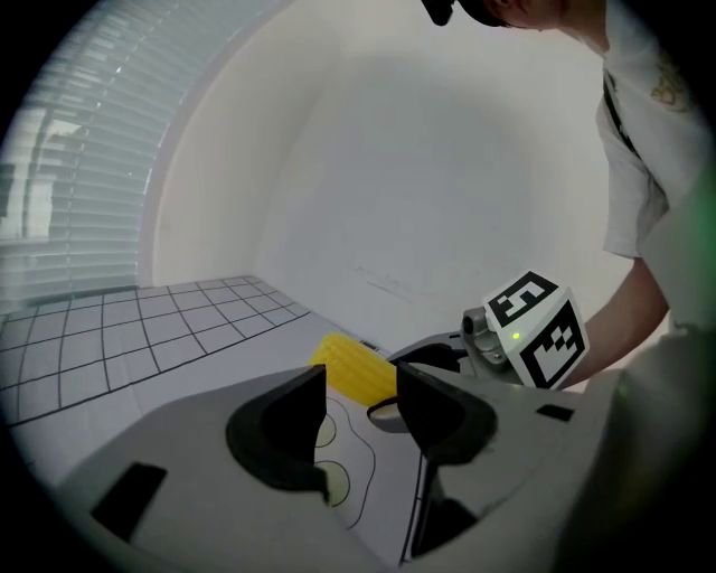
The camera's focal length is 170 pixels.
Work out how far the corn cob at (355, 370) is from the camera's viewpoint. I need it in mm.
139
Work out how far point (363, 202) is from the camera's viewpoint. I need it in mm.
347
Work out how far point (451, 207) is from the camera's viewpoint. I need it in mm.
296
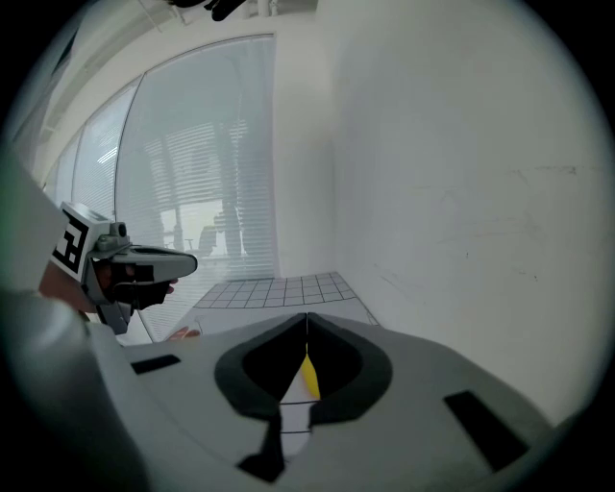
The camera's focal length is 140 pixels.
Work out how far the corn at (307, 375) is from the camera's viewpoint. I need it in mm.
219
Work out how far point (302, 374) is from the camera's viewpoint. I need it in mm.
222
Work out how far point (263, 121) is from the camera's viewpoint. I need it in mm.
549
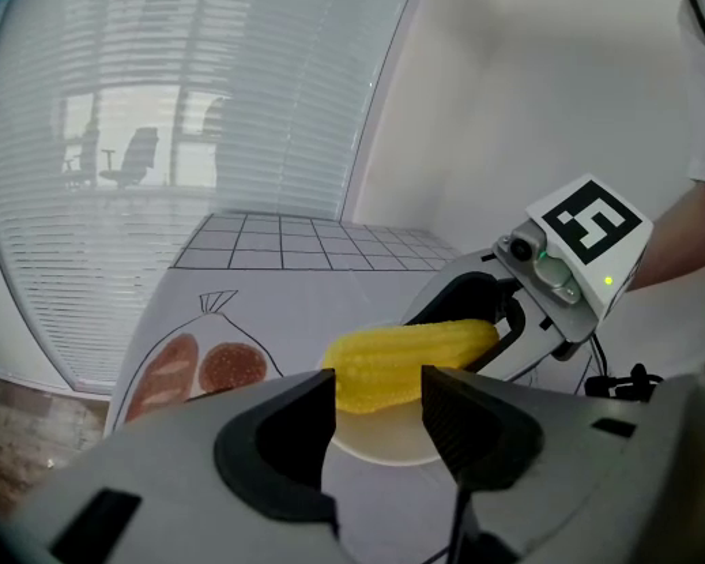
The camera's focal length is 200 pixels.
Work out how far the corn cob at (407, 358) is from the camera's viewpoint. I need it in mm.
118
Work out how far point (286, 278) is from the camera's viewpoint. I need it in mm.
252
Work out how far point (353, 425) is from the camera's viewpoint. I need it in mm.
117
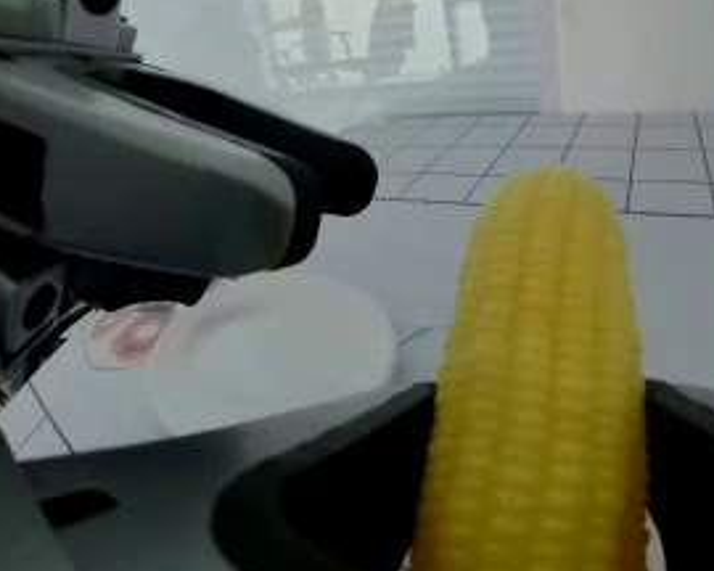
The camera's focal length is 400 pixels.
Work out how far the yellow corn cob at (538, 477) is from the camera's viewpoint. I need it in mm.
70
Work out how far point (376, 318) is from the camera's viewpoint. I need it in mm.
230
Work out how far point (265, 14) is from the camera's viewpoint. I need it in mm.
606
